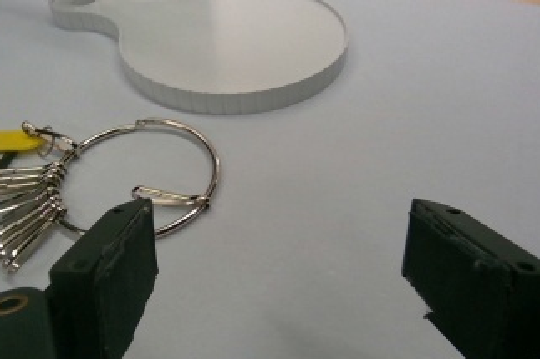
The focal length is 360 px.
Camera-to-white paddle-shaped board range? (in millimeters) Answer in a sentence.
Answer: That's 251 mm.
